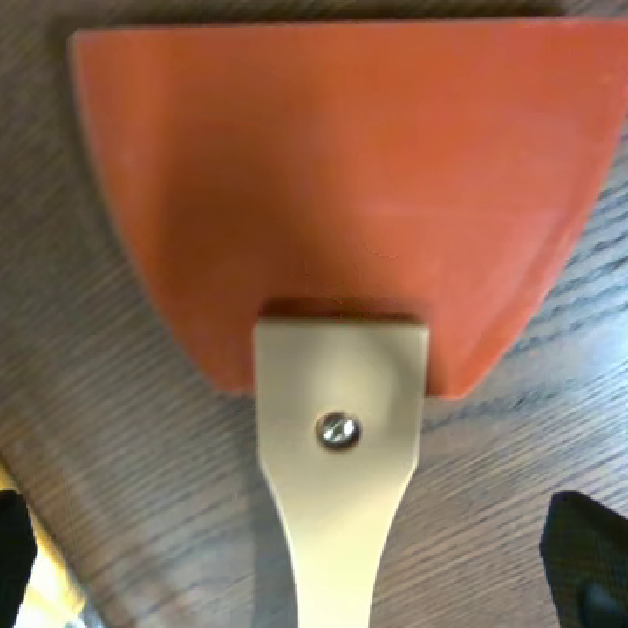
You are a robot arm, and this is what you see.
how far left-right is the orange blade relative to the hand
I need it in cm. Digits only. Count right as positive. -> 1.2
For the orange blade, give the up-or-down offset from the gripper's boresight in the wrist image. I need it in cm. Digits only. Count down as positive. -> -5.2
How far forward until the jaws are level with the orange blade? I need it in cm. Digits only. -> 3.3
